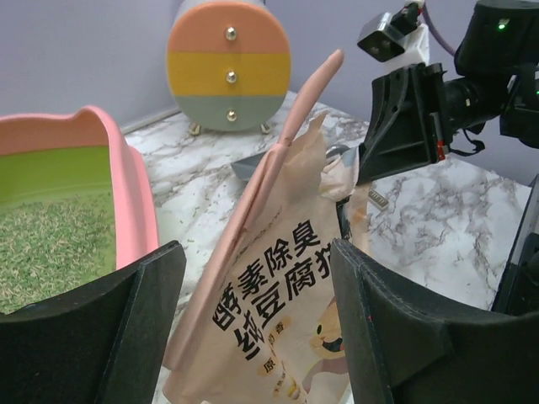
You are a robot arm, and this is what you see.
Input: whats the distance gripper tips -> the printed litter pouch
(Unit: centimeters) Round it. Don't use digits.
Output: Eleven centimetres
